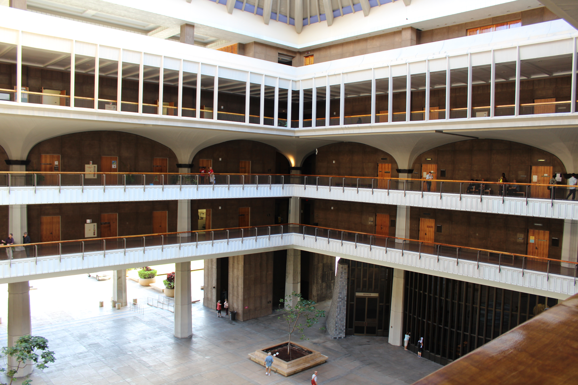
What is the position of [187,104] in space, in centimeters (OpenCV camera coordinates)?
(-790, -686, 3391)

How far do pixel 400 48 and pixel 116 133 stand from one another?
67.0ft

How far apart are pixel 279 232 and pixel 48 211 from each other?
15897mm

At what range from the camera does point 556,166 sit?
2617cm

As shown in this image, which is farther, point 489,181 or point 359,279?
point 359,279

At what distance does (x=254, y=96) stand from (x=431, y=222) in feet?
57.8

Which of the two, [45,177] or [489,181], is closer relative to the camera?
[45,177]

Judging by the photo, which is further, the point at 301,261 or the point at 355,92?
the point at 301,261

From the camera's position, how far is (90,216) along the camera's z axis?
30391mm

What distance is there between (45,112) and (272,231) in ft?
55.2

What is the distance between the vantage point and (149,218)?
33.2 m

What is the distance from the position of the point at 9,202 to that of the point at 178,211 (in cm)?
1170

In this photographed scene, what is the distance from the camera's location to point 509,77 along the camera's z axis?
26859mm

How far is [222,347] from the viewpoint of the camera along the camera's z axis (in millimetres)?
31484

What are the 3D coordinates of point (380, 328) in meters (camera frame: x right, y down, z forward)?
(7.24, 10.74, 34.50)

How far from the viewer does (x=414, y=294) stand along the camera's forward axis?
31156mm

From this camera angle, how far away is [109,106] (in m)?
25.7

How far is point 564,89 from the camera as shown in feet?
83.5

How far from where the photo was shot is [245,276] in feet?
122

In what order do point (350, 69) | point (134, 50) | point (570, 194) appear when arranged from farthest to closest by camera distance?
point (350, 69)
point (134, 50)
point (570, 194)

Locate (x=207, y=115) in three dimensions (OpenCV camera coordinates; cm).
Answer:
(-550, -518, 2938)

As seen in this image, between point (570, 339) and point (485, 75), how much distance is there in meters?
28.6

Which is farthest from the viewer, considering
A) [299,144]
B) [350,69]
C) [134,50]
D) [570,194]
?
[299,144]
